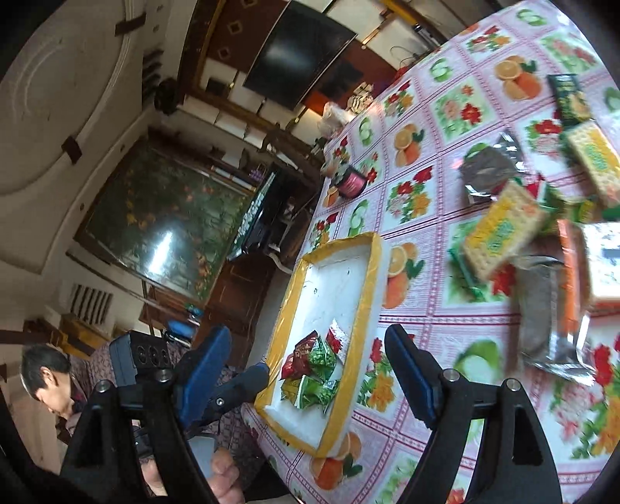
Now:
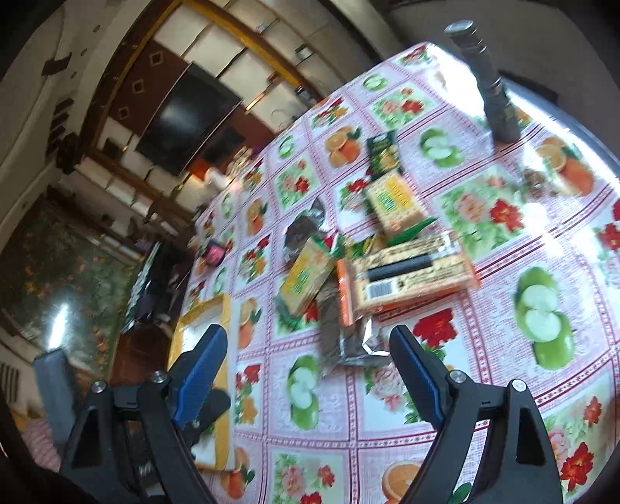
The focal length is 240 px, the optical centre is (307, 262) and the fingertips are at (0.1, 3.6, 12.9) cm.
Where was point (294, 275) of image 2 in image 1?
[489, 225]
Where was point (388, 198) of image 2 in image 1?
[596, 154]
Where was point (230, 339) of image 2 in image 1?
[376, 292]
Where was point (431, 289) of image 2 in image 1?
out of view
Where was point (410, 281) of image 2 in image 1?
out of view
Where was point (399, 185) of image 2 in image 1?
[603, 142]
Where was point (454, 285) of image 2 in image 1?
out of view
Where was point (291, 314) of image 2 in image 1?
[478, 278]
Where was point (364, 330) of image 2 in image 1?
[579, 329]
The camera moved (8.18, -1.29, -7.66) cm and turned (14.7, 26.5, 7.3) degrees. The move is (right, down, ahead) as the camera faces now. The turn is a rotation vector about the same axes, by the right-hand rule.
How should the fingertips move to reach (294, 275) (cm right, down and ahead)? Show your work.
Same point in image 1: (489, 225)
Lens distortion: too large to triangulate
Estimated depth ≈ 29.5 cm
Right of the camera = (x - centre x) * depth / focal length = (294 - 307) * 29.5 / 240 = -1.6 cm
Down from the camera = (y - centre y) * depth / focal length = (275 - 262) * 29.5 / 240 = 1.6 cm
From the fingertips = (right, down, depth) - fingertips = (-1.6, 1.6, 29.5) - (0.1, 3.6, 12.9) = (-1.7, -2.0, 16.6) cm
Between the fingers? no
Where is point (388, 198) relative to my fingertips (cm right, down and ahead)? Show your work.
Same point in image 1: (596, 154)
Lens distortion: too large to triangulate
Estimated depth ≈ 25.9 cm
Right of the camera ≈ 9.5 cm
Down from the camera ≈ -7.4 cm
From the fingertips = (right, down, depth) - fingertips = (9.5, -7.4, 25.9) - (0.1, 3.6, 12.9) = (9.4, -11.0, 13.0) cm
Between the fingers? no
